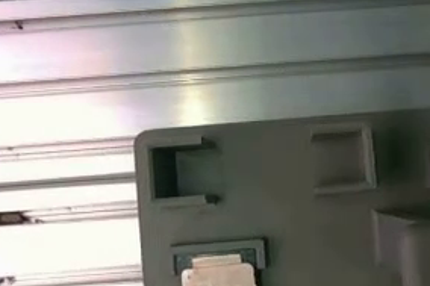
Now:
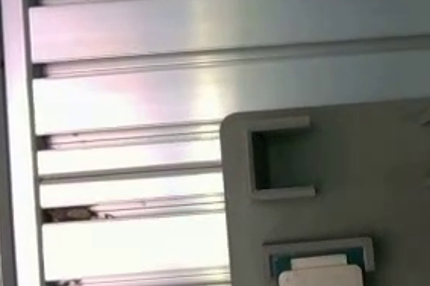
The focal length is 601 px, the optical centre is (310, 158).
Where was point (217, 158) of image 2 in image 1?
[132, 169]
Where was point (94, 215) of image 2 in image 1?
[26, 220]
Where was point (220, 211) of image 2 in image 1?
[134, 216]
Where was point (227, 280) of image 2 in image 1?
[140, 277]
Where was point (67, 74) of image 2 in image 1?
[2, 95]
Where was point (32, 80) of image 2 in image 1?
out of view
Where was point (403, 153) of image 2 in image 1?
[295, 166]
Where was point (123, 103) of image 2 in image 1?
[50, 121]
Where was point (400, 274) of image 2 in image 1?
[292, 272]
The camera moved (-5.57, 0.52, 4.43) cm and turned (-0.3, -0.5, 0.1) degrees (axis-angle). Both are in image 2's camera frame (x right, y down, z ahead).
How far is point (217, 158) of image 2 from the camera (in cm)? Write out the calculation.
Match in image 1: (132, 169)
Lens distortion: small
Corrected for the turn = (132, 169) rotated by (0.3, 0.5, -0.1) degrees = (138, 166)
Parallax in x = 138 - 217 = -79 px
Pixels from centre = 138 - 310 = -172 px
Depth = (focal length * move right - pixels from centre * move ahead) / parallax = (601 * (-5.57) - (-172) * 4.43) / (-79) = (-3347.57 - (-761.96)) / (-79) = -2585.61 / (-79) = 32.7 cm
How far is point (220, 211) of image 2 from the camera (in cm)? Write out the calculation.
Match in image 1: (134, 216)
Lens distortion: small
Corrected for the turn = (134, 216) rotated by (0.3, 0.5, -0.1) degrees = (140, 213)
Parallax in x = 140 - 220 = -80 px
Pixels from centre = 140 - 310 = -170 px
Depth = (focal length * move right - pixels from centre * move ahead) / parallax = (601 * (-5.57) - (-170) * 4.43) / (-80) = (-3347.57 - (-753.1)) / (-80) = -2594.47 / (-80) = 32.4 cm
